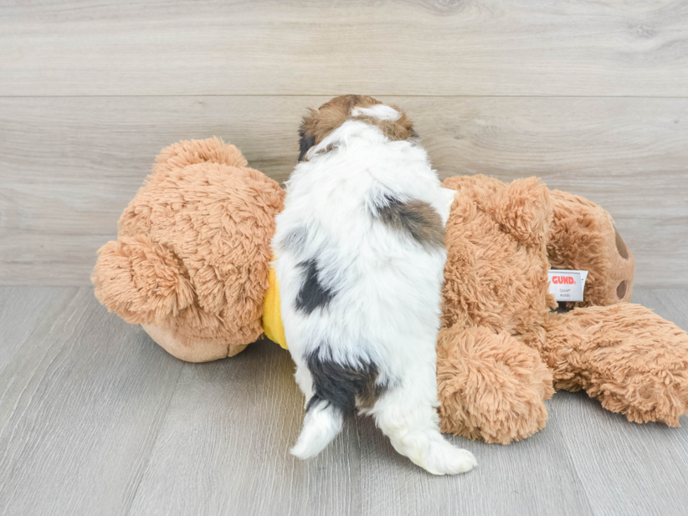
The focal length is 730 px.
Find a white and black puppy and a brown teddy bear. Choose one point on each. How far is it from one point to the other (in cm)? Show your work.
White and black puppy: at (367, 279), depth ≈ 48.7 cm
Brown teddy bear: at (485, 293), depth ≈ 55.9 cm
Difference in the image plane ≈ 9.1 cm
Depth difference = 55.9 − 48.7 = 7.2 cm
Distance = √(difference in the image plane² + depth difference²) = √(9.1² + 7.2²) = 11.6 cm
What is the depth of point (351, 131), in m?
0.526
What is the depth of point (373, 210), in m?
0.497
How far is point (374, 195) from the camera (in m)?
0.502
